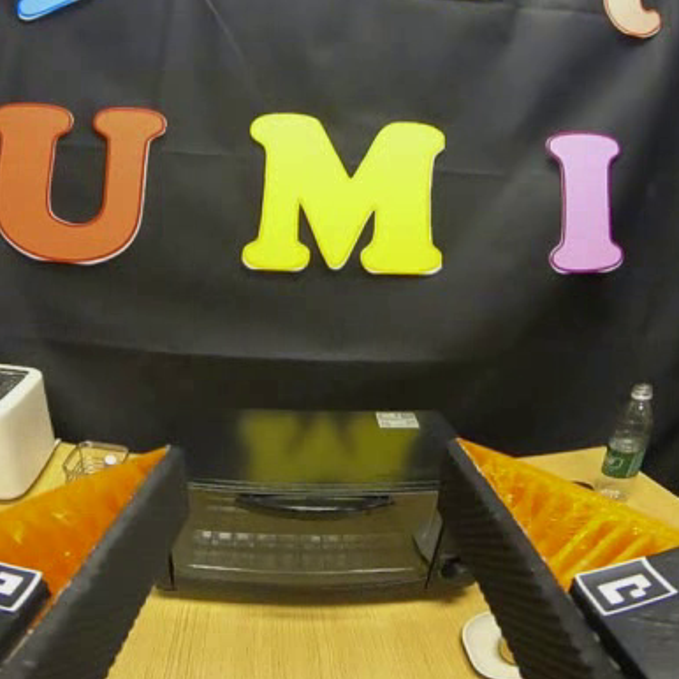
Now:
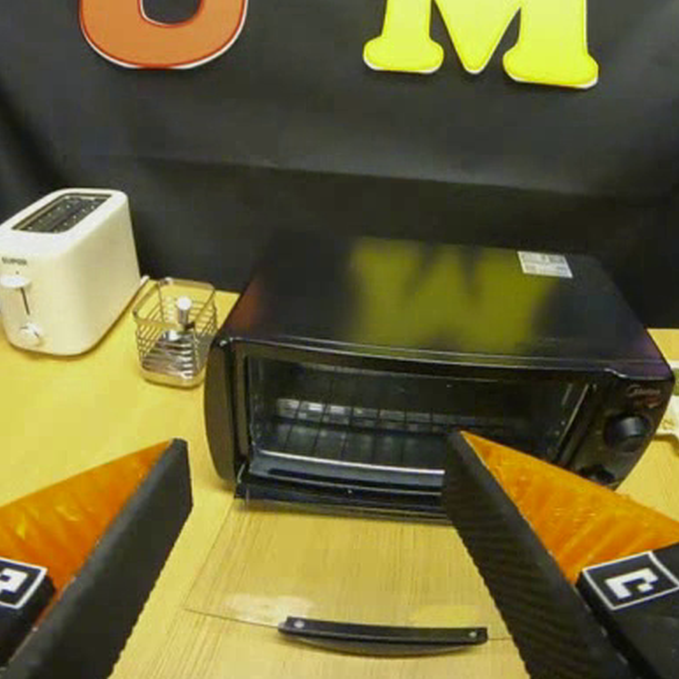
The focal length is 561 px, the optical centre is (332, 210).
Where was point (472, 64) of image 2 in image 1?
[334, 261]
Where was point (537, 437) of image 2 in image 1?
[414, 549]
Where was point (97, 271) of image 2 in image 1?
[25, 433]
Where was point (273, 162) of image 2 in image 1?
[165, 346]
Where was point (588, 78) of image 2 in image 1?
[433, 265]
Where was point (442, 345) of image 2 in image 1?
[330, 481]
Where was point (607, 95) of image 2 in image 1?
[451, 277]
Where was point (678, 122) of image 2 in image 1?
[513, 291]
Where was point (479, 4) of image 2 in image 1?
[339, 209]
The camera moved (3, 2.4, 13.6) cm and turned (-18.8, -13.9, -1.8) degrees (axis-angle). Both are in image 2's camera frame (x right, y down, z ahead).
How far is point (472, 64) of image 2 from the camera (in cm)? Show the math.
Match in image 1: (334, 261)
Lens distortion: too large to triangulate
Depth by eye ≈ 73.5 cm
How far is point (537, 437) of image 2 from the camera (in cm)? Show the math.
Match in image 1: (414, 549)
Lens distortion: too large to triangulate
Depth by eye ≈ 39.4 cm
